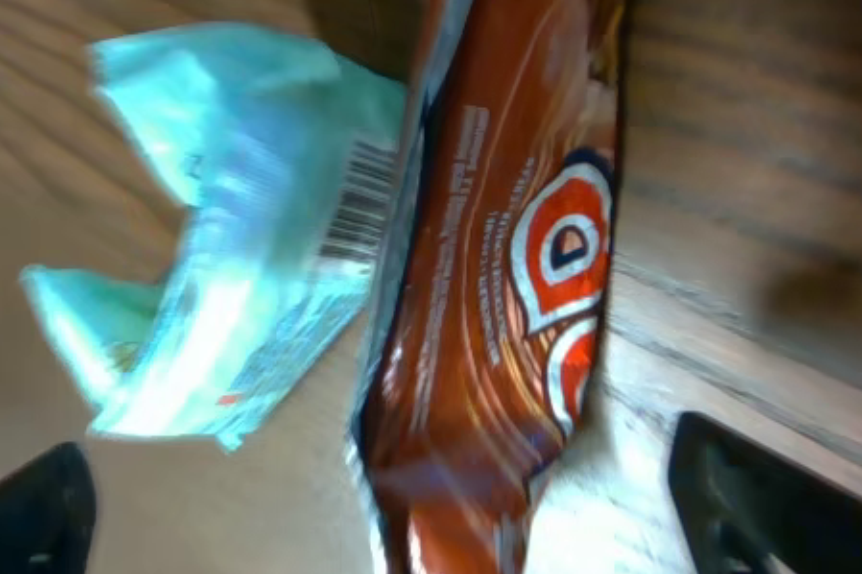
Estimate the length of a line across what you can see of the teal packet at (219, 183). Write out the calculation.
Physical size ≈ 8.8 cm
Edges: (157, 437), (259, 27)
Size in pixels = √((259 − 157)² + (437 − 27)²) = 422 px
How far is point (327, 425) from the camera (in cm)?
17.3
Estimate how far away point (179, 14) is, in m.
0.168
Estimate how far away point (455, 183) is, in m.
0.092
